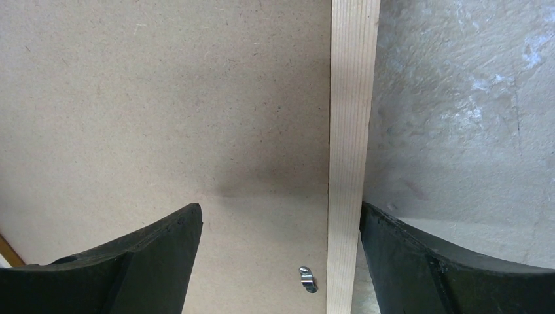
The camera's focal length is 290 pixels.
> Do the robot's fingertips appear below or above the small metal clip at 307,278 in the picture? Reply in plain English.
The robot's fingertips appear above the small metal clip at 307,278 in the picture.
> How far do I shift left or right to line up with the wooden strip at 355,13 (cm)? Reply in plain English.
Measured left/right from the fingertips, the wooden strip at 355,13 sits 2.8 cm right.
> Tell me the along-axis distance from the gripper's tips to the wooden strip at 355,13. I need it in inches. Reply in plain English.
Moving straight along its axis, the tool tip reaches the level of the wooden strip at 355,13 after 0.9 in.
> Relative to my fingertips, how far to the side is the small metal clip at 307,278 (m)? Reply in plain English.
I need to move sideways to line up with the small metal clip at 307,278, and the move is 0.018 m right.
